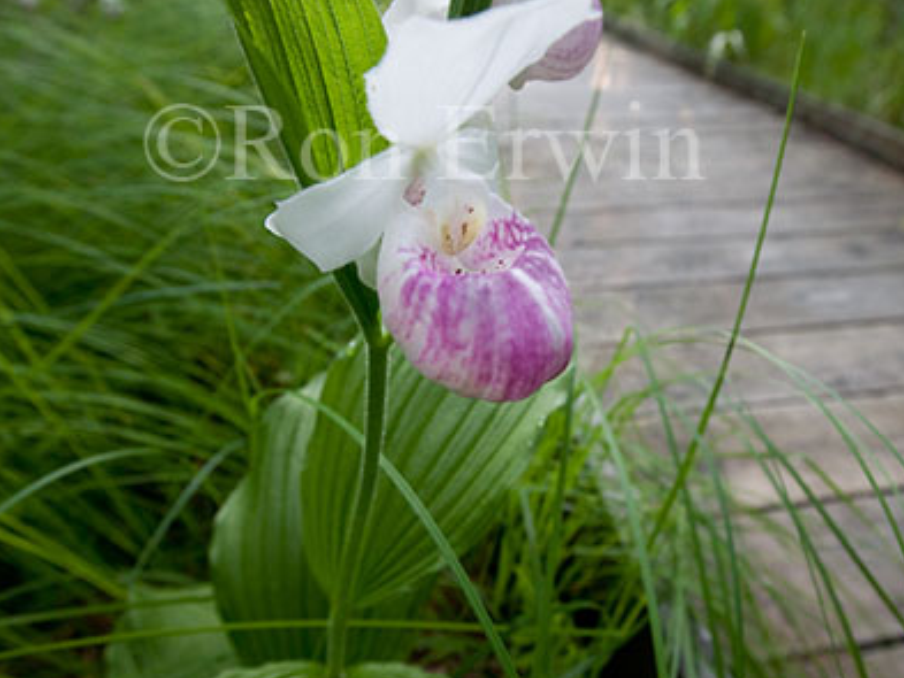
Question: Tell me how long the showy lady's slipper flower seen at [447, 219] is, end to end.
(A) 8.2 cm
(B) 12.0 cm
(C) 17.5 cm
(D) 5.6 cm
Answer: (A)

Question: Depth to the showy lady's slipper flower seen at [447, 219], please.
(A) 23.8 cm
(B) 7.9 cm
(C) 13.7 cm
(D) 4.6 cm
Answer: (A)

